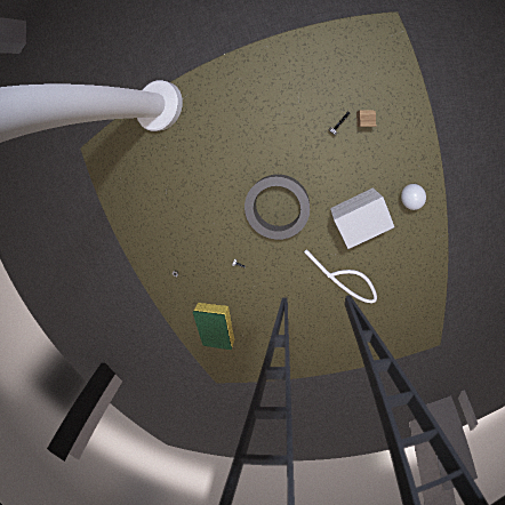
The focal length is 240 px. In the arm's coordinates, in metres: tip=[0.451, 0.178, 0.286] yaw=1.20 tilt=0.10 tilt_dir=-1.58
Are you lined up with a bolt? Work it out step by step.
Bolt: pixel (335, 128)
Where the gripper would land: (310, 186)
Gap right in the image ≈ 0.036 m
Gap up in the image ≈ 0.095 m
Image right, in the arm's axes = (cos(yaw), sin(yaw)) = (cos(1.20), sin(1.20)) = (0.362, 0.932)
Image up, in the arm's axes = (-sin(yaw), cos(yaw)) = (-0.932, 0.362)
Move = gap right * image right + gap up * image up = 0.036 * (0.362, 0.932) + 0.095 * (-0.932, 0.362) = (-0.076, 0.068) m
New position = tip + move = (0.451, 0.178) + (-0.076, 0.068) = (0.375, 0.246) m
Distance to move = sqrt((-0.076)^2 + 0.068^2) = 0.102 m
Lined up (within 0.02 m)? 0.102 >= 0.02, so no
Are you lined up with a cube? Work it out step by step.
Cube: pixel (366, 118)
Where the gripper would land: (310, 186)
Gap right in the image ≈ 0.080 m
Gap up in the image ≈ 0.115 m
Image right, in the arm's axes = (cos(yaw), sin(yaw)) = (cos(1.20), sin(1.20)) = (0.362, 0.932)
Image up, in the arm's axes = (-sin(yaw), cos(yaw)) = (-0.932, 0.362)
Move = gap right * image right + gap up * image up = 0.080 * (0.362, 0.932) + 0.115 * (-0.932, 0.362) = (-0.078, 0.116) m
New position = tip + move = (0.451, 0.178) + (-0.078, 0.116) = (0.373, 0.294) m
Distance to move = sqrt((-0.078)^2 + 0.116^2) = 0.140 m
Lined up (within 0.02 m)? 0.140 >= 0.02, so no
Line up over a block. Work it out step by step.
Block: pixel (362, 217)
Where the gripper would land: (310, 186)
Gap right in the image ≈ 0.078 m
Gap up in the image ≈ -0.030 m
Image right, in the arm's axes = (cos(yaw), sin(yaw)) = (cos(1.20), sin(1.20)) = (0.362, 0.932)
Image up, in the arm's axes = (-sin(yaw), cos(yaw)) = (-0.932, 0.362)
Move = gap right * image right + gap up * image up = 0.078 * (0.362, 0.932) + (-0.030) * (-0.932, 0.362) = (0.056, 0.062) m
New position = tip + move = (0.451, 0.178) + (0.056, 0.062) = (0.507, 0.240) m
Distance to move = sqrt(0.056^2 + 0.062^2) = 0.084 m
Lined up before moving (within 0.02 m)? 0.084 >= 0.02, so no
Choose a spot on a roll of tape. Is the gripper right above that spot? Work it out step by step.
Roll of tape: pixel (273, 229)
Where the gripper would land: (310, 186)
Gap right in the image ≈ -0.059 m
Gap up in the image ≈ -0.070 m
Image right, in the arm's axes = (cos(yaw), sin(yaw)) = (cos(1.20), sin(1.20)) = (0.362, 0.932)
Image up, in the arm's axes = (-sin(yaw), cos(yaw)) = (-0.932, 0.362)
Move = gap right * image right + gap up * image up = -0.059 * (0.362, 0.932) + (-0.070) * (-0.932, 0.362) = (0.044, -0.080) m
New position = tip + move = (0.451, 0.178) + (0.044, -0.080) = (0.495, 0.098) m
Distance to move = sqrt(0.044^2 + (-0.080)^2) = 0.091 m
Lined up (within 0.02 m)? 0.091 >= 0.02, so no
